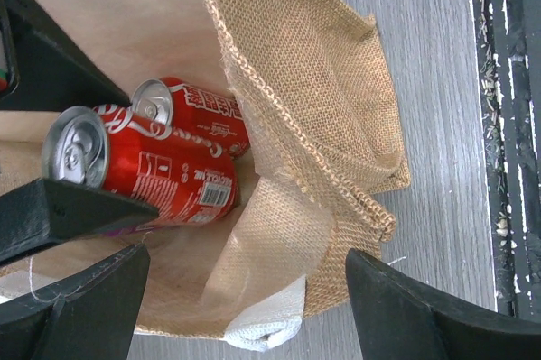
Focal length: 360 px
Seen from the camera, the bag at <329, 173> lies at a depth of 5.5 inches.
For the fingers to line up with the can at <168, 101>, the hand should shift 2.6 inches left.
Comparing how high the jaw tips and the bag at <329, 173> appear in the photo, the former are lower.
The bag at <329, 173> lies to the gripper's right.
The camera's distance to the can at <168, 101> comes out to 11.1 inches.
